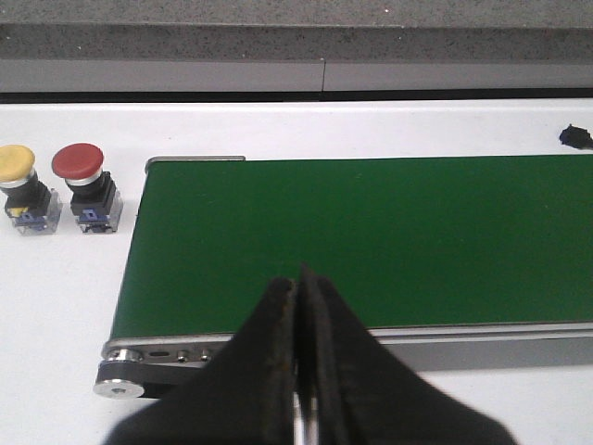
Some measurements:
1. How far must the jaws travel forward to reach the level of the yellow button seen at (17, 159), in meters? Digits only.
0.248
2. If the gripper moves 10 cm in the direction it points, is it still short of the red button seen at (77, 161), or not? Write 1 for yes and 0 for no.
1
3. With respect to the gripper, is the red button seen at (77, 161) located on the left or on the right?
left
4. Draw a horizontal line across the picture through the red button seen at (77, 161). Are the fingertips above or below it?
below
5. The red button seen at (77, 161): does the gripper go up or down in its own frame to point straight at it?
down
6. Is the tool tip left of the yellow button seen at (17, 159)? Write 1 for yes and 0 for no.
0
